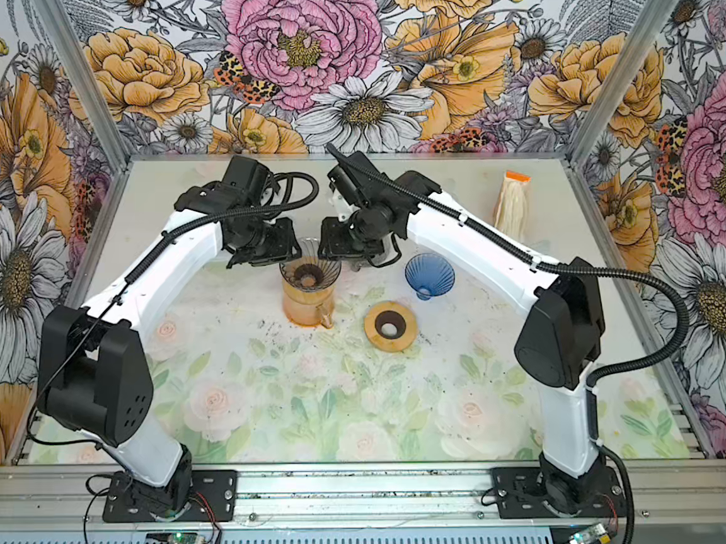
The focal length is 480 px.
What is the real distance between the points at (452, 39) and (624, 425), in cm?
80.2
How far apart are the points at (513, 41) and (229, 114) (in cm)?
67.5
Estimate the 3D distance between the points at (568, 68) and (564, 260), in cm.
43.2
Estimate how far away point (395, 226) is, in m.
0.635
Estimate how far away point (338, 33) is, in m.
1.016
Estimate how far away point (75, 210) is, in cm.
107.1
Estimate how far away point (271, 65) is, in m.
1.073
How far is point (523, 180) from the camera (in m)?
1.026
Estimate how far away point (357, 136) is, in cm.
123.4
